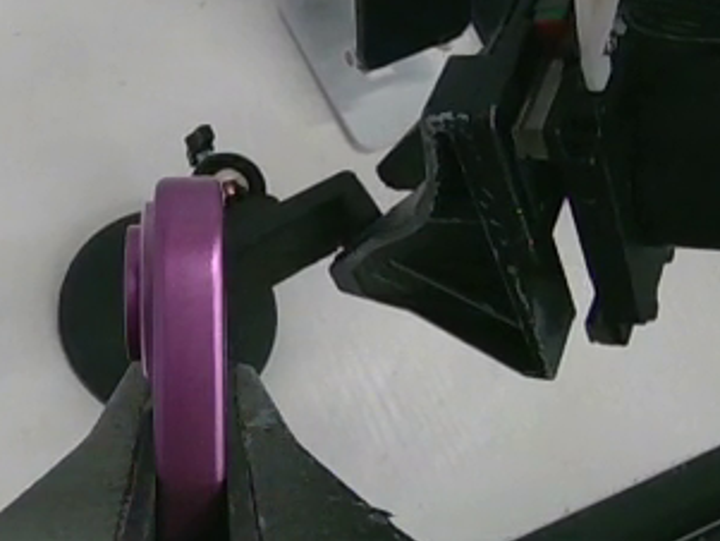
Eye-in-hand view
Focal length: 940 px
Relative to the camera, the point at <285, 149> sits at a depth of 52.9 centimetres.
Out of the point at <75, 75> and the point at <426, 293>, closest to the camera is the point at <426, 293>.
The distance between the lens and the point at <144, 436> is 10.5 centimetres.
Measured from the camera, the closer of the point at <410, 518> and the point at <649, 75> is the point at <649, 75>.
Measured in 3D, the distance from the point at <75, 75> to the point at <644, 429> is 37.0 centimetres.
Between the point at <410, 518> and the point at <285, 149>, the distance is 21.0 centimetres.
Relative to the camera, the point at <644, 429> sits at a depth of 54.4 centimetres.
